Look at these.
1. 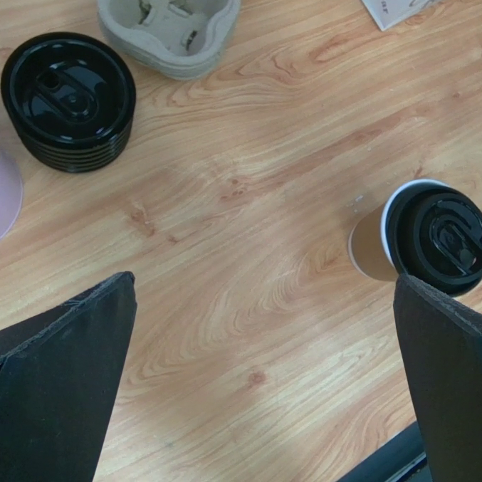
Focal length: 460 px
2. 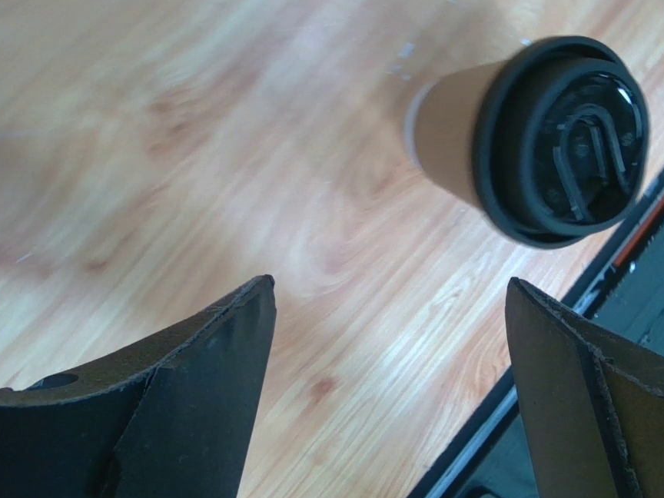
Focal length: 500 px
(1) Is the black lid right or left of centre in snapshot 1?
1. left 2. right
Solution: 1
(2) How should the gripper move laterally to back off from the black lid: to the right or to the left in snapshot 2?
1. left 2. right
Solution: 1
